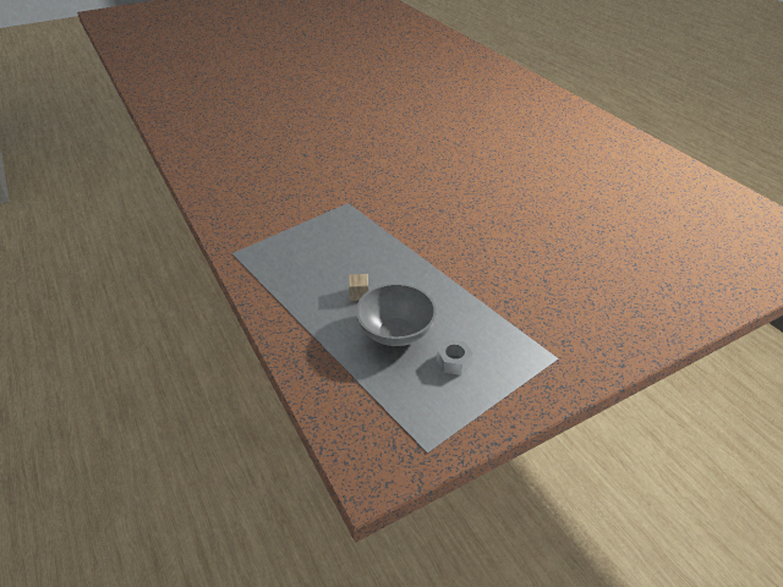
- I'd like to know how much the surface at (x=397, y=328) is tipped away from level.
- Roughly 0 degrees.
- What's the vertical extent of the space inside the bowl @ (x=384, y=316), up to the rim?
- Roughly 3.7 centimeters.
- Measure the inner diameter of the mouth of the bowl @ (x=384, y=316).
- Roughly 9.7 centimeters.
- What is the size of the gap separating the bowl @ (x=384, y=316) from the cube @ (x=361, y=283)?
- Roughly 2.1 centimeters.
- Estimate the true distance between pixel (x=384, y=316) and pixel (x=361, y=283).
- Roughly 5.9 centimeters.
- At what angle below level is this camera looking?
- Roughly 42 degrees.
